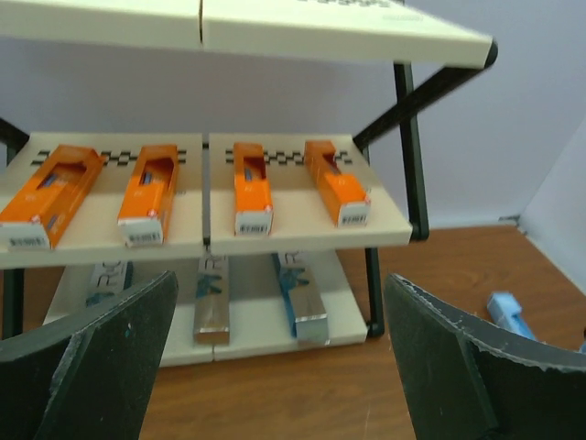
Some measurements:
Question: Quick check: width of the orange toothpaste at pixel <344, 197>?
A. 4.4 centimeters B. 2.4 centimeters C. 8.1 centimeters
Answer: A

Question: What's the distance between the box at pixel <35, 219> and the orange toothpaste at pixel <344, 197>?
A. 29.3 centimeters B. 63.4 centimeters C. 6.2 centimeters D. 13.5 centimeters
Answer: A

